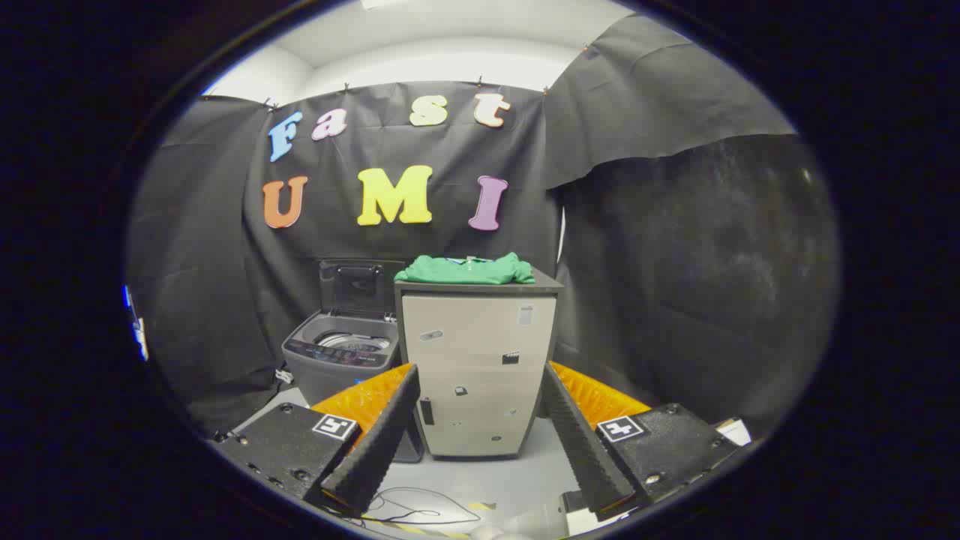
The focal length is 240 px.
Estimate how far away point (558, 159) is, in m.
0.927
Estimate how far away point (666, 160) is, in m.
0.429
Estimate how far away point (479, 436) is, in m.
0.634
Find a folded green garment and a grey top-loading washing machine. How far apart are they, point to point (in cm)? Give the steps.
Folded green garment: at (466, 269), depth ≈ 62.4 cm
Grey top-loading washing machine: at (339, 359), depth ≈ 53.1 cm
Difference across the image ≈ 45.2 cm
Depth difference = 62.4 − 53.1 = 9.3 cm
Straight-line distance = √(difference across the image² + depth difference²) = √(45.2² + 9.3²) = 46.1 cm
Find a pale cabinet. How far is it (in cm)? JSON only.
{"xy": [477, 360], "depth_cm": 56.0}
